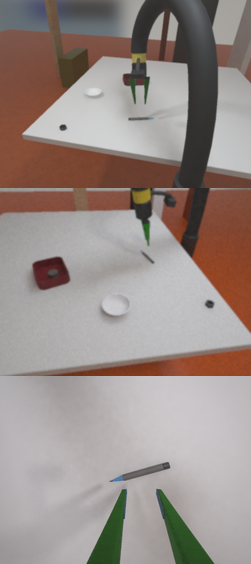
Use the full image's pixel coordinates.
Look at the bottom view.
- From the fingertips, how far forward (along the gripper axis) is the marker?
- ~6.8 cm
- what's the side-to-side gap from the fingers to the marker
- Right 0.7 cm
